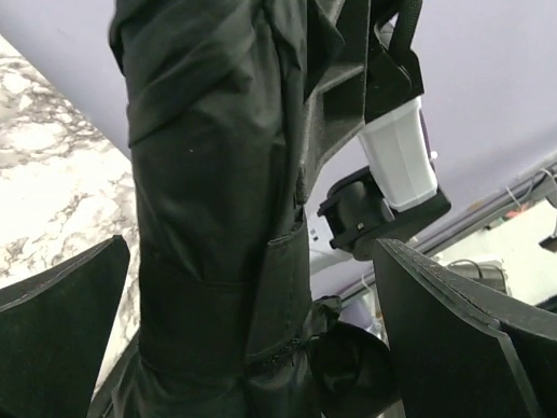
Input: Depth of the surface at <211, 37> from the viewer?
Output: 3.0 inches
Input: how far away is the surface at <342, 86> from the camera in this shot
Output: 6.4 inches
Input: How far does the camera sit from the surface at <361, 124>?
Output: 6.6 inches
